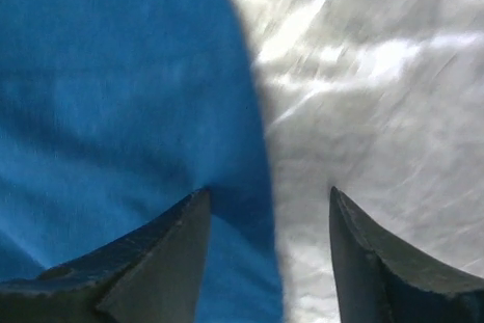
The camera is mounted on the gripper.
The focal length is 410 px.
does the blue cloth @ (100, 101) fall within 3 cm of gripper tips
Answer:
no
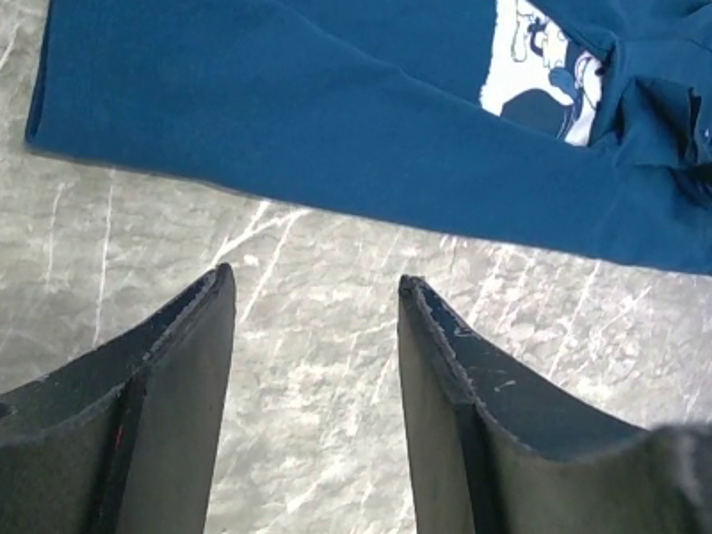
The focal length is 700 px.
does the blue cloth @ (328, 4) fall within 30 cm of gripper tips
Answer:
yes
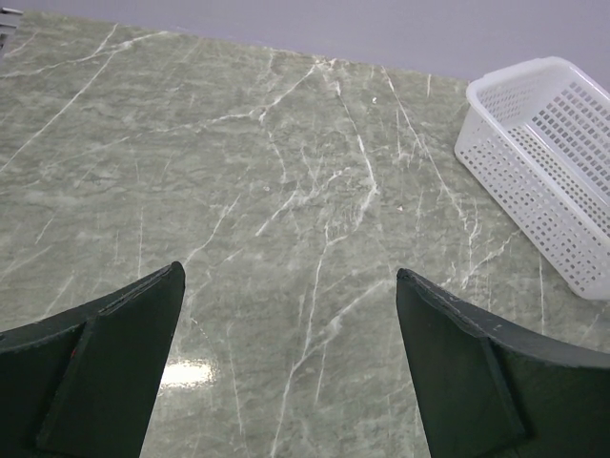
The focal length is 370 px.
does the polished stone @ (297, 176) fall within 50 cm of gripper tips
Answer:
yes
